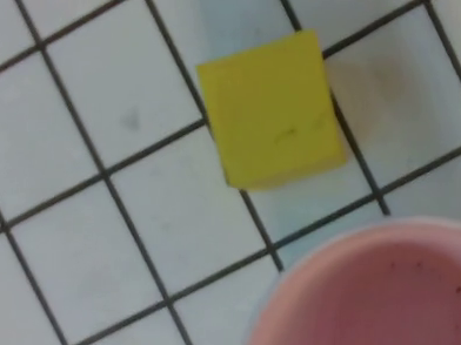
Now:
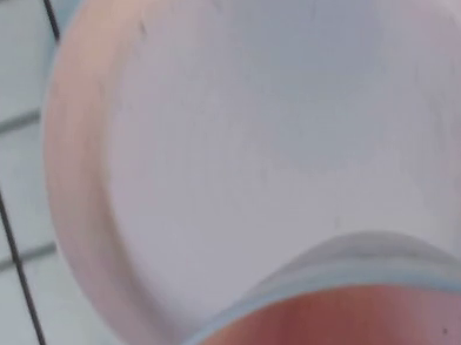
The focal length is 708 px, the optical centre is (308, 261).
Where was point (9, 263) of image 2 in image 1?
out of view
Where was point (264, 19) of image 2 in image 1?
out of view
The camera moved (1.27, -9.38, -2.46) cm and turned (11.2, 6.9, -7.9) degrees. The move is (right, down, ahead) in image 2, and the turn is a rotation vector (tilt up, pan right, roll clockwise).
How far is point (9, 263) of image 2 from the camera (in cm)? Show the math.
Same point in image 1: out of view, so can't triangulate
Depth by eye ≈ 31.1 cm
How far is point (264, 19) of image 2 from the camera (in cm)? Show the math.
Same point in image 1: out of view, so can't triangulate
Depth by eye ≈ 31.0 cm
